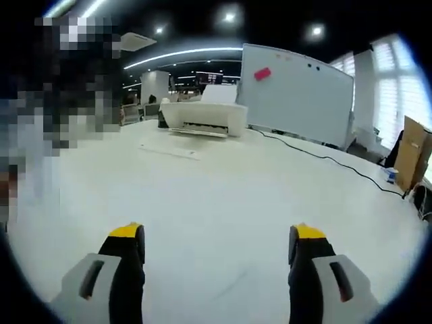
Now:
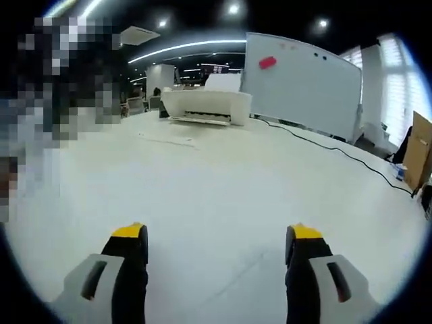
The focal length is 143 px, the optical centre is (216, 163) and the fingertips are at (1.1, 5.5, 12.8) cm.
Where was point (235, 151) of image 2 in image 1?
[235, 164]
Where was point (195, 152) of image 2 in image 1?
[194, 162]
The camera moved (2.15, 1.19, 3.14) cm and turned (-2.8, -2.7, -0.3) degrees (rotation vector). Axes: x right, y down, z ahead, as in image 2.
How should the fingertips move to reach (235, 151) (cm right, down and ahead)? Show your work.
In image 1: (235, 164)
Lens distortion: small
With the camera's turn undone = (235, 164) rotated by (2.8, 2.7, 0.3) degrees = (242, 157)
Shift in x = 242 − 235 = 7 px, too small to triangulate
Depth ≈ 33.7 cm
Right of the camera ≈ 4.7 cm
Down from the camera ≈ -3.0 cm
Offset = (right, down, depth) − fingertips = (4.7, -3.0, 33.7) − (1.1, 5.5, 12.8) = (3.6, -8.5, 20.9) cm
Is that point where the fingertips would close? no
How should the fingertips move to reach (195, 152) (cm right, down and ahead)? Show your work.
In image 1: (194, 162)
Lens distortion: small
With the camera's turn undone = (194, 162) rotated by (2.8, 2.7, 0.3) degrees = (201, 155)
Shift in x = 201 − 195 = 6 px, too small to triangulate
Depth ≈ 32.2 cm
Right of the camera ≈ -4.8 cm
Down from the camera ≈ -2.7 cm
Offset = (right, down, depth) − fingertips = (-4.8, -2.7, 32.2) − (1.1, 5.5, 12.8) = (-5.9, -8.2, 19.4) cm
Is that point where the fingertips would close? no
